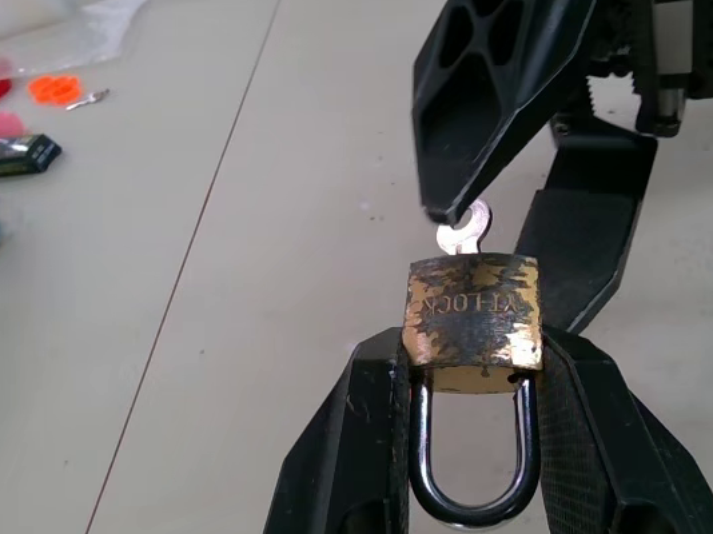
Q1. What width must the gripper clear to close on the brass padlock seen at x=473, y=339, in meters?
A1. 0.02 m.

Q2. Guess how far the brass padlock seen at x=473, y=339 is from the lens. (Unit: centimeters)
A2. 9 cm.

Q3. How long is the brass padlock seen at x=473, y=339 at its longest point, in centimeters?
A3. 5 cm.

